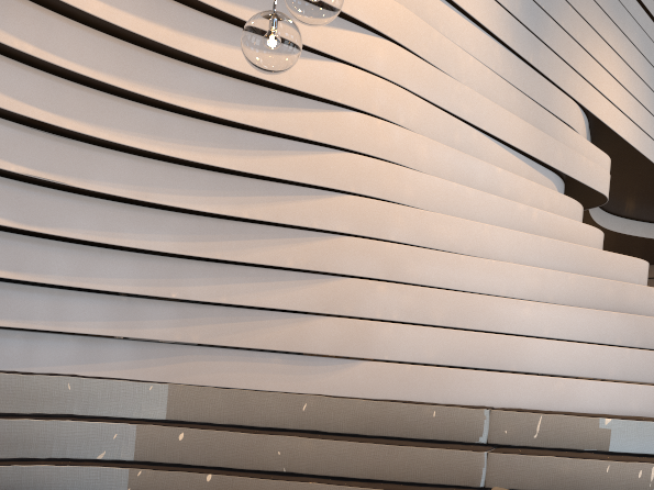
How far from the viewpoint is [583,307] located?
4998 mm

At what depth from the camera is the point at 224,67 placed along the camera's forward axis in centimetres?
393

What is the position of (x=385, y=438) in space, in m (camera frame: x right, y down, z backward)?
(0.26, 0.87, -4.27)

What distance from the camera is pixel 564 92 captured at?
20.7ft

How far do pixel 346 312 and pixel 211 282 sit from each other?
0.61 metres

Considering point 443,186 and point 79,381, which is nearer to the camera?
point 79,381

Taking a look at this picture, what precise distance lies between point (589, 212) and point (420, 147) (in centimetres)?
542

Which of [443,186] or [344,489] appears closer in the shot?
[344,489]

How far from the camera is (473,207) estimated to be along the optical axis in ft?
16.0

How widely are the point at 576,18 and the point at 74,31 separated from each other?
3863mm

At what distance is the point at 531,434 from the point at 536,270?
90 centimetres

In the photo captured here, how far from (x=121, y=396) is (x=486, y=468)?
1600 millimetres

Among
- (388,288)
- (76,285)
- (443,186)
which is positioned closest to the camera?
(76,285)

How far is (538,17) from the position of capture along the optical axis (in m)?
5.85

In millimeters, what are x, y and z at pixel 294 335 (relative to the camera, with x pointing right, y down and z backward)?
(-144, 397, -4233)

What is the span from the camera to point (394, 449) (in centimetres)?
412

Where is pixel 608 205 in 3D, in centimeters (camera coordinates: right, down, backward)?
(297, -41, -1019)

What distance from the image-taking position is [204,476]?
402 cm

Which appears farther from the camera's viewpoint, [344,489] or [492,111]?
[492,111]

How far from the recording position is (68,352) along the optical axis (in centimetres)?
404

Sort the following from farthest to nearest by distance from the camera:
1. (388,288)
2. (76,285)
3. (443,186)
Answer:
(443,186), (388,288), (76,285)

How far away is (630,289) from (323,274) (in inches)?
71.9

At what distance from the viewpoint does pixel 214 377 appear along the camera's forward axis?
4191 mm
